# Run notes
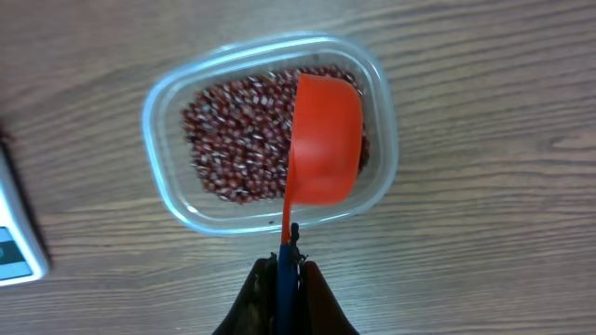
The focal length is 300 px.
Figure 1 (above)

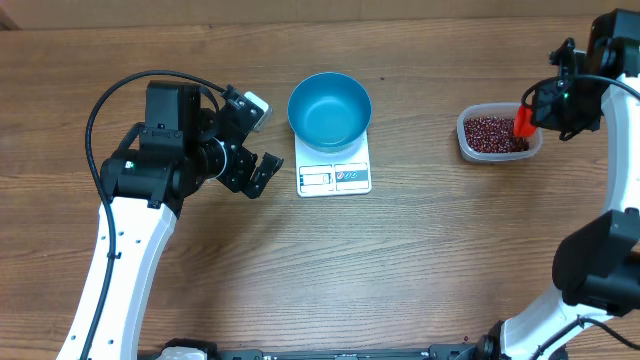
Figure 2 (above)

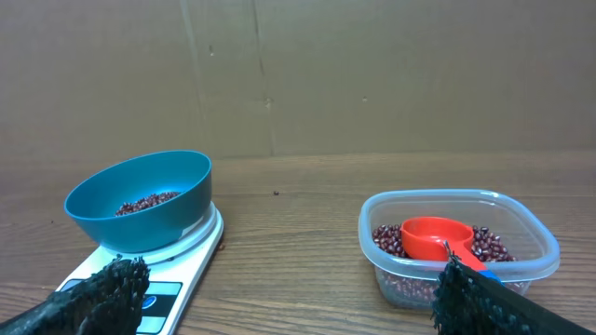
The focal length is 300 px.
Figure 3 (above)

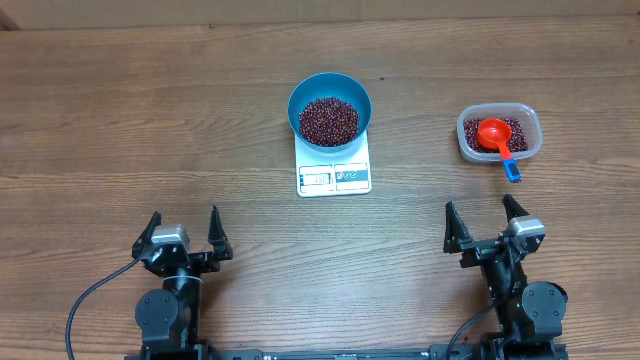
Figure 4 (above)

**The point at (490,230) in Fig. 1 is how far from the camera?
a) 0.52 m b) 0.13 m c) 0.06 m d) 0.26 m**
d

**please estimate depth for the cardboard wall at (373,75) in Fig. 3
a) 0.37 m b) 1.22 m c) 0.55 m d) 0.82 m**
c

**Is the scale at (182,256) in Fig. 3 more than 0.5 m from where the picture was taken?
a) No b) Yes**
a

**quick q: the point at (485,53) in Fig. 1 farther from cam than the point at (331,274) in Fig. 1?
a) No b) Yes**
a

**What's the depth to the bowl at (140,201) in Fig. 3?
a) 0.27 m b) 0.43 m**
b

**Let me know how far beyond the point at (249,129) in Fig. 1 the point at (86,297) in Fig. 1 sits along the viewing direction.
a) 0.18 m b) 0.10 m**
b

